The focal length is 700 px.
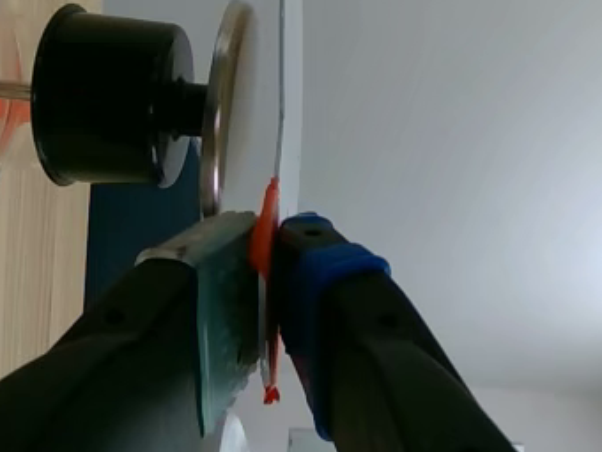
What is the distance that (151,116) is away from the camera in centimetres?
14.0

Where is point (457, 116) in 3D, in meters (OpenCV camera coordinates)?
(0.317, -0.222, 1.384)

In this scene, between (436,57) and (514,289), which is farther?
(514,289)

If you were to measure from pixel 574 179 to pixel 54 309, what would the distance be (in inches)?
51.36

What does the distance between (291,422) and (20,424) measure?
103.63 inches

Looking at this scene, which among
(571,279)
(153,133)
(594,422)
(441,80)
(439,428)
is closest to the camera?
(439,428)

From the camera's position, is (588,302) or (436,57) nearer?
(436,57)

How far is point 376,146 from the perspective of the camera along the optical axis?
1487 millimetres

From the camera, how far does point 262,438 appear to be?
2570 mm

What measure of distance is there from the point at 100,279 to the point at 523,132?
3.446 ft

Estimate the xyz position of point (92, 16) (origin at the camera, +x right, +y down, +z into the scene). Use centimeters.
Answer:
(-4.3, -4.4, 14.6)

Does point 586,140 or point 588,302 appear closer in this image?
point 586,140

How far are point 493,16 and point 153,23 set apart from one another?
1.119 m

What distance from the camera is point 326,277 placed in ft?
0.325

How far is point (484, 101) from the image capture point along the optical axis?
4.398 ft

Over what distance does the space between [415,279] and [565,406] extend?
1065 millimetres

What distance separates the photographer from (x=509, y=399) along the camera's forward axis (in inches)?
102.37

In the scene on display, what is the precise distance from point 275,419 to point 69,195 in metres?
2.237

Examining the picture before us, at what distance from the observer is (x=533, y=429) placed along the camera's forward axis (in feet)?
8.347

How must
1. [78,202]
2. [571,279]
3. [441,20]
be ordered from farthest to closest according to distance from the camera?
1. [571,279]
2. [441,20]
3. [78,202]

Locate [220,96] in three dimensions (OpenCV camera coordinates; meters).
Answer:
(-0.016, -0.025, 0.136)

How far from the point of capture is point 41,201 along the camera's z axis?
17.61 inches

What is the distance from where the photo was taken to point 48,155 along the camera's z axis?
0.477ft
